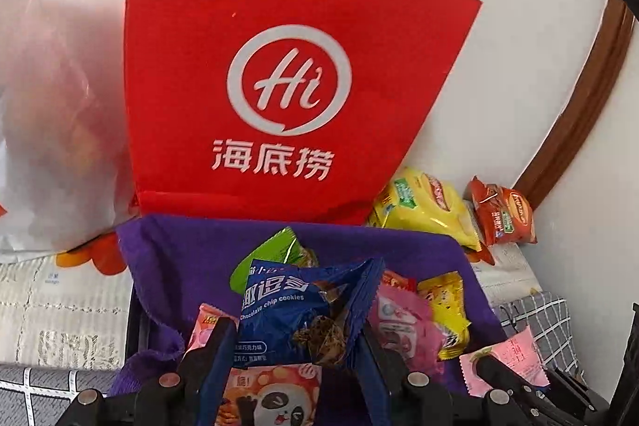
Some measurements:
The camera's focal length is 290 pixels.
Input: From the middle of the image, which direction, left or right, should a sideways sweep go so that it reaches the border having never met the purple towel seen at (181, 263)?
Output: Right.
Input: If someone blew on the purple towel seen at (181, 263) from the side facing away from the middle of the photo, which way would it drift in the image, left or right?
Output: Right.
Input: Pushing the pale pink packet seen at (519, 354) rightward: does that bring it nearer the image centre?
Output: No.
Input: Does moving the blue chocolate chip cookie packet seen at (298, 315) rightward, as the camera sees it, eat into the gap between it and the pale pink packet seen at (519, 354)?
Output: Yes.
